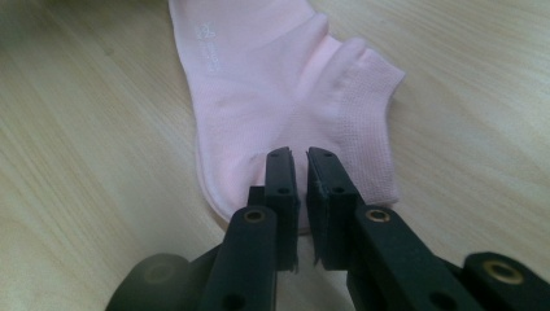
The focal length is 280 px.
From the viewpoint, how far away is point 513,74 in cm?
14.4

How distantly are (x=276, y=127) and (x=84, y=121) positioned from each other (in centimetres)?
9.8

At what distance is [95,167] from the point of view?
0.126 meters

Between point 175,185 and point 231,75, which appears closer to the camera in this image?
point 175,185

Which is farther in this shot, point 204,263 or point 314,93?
point 314,93

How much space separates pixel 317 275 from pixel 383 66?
99 mm

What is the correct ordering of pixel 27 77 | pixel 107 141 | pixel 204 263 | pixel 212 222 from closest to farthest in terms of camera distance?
pixel 204 263, pixel 212 222, pixel 107 141, pixel 27 77

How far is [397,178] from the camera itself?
0.364 feet

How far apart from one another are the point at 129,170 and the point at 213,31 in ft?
0.310

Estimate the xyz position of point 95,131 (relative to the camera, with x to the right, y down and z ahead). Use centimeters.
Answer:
(-8.7, -1.1, 13.6)

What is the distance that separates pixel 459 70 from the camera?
146 millimetres

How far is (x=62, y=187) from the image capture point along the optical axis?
0.400 feet

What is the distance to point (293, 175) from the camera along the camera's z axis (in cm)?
8.3

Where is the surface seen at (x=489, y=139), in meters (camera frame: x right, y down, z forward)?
(0.097, -0.007, 0.125)

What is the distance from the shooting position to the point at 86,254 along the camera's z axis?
0.352 ft

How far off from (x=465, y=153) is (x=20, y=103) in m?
0.219

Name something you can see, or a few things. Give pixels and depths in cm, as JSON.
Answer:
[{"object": "sock", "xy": [273, 83], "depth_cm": 13.8}]

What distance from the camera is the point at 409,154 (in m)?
0.123
